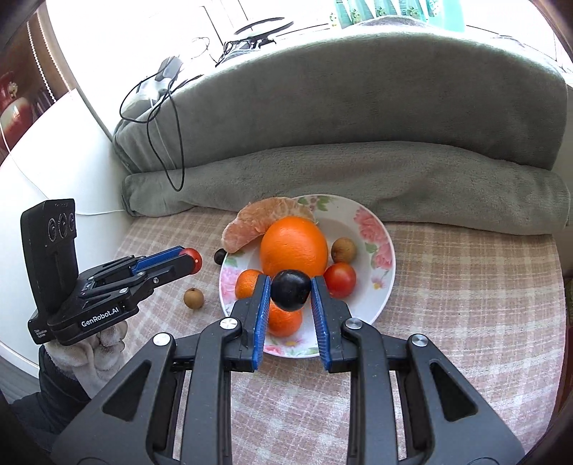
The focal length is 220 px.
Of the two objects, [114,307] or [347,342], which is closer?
[347,342]

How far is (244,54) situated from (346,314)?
317 mm

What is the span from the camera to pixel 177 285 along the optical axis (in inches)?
11.43

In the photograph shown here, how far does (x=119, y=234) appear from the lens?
457 millimetres

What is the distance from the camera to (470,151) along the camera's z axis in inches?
6.55

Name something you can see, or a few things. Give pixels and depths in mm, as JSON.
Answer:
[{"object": "dark plum", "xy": [290, 289], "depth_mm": 116}, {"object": "table", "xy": [466, 285], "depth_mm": 160}, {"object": "grey blanket", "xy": [358, 172], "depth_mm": 234}, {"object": "plate", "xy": [388, 257], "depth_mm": 182}]

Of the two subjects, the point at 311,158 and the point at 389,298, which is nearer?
the point at 389,298

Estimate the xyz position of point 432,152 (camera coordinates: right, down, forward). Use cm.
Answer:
(14.9, -7.5, 18.3)

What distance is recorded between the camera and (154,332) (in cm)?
24.6

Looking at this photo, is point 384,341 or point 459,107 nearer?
point 384,341

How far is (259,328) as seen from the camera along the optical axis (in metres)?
0.077

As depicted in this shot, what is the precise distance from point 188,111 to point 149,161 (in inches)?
8.56

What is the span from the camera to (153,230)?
1.339ft

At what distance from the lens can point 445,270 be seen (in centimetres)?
18.0

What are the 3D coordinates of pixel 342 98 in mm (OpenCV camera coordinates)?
(57, -133, 198)

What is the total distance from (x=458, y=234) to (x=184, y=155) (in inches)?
17.10

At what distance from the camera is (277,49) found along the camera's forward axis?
0.180 m

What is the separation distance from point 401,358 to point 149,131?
454 millimetres
